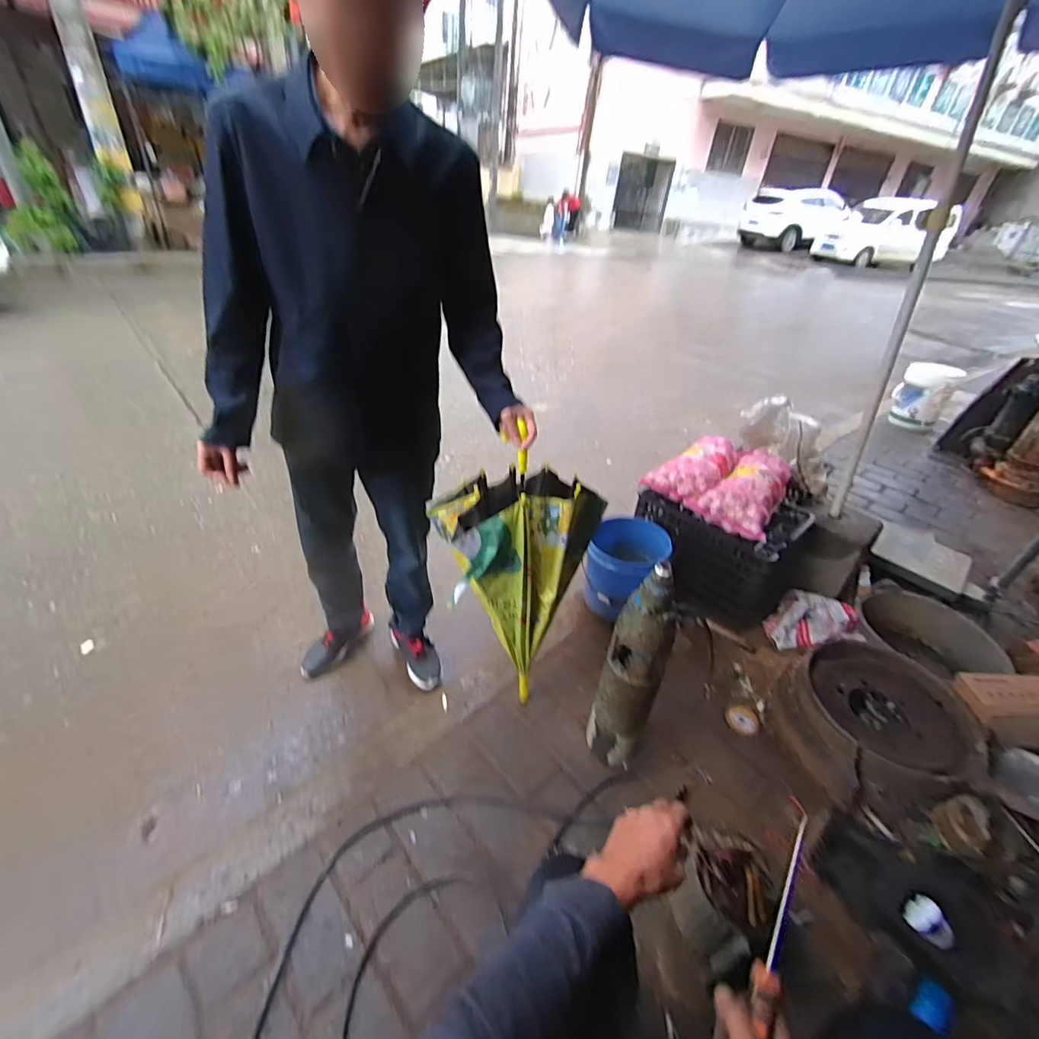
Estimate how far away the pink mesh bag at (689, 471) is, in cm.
167.3
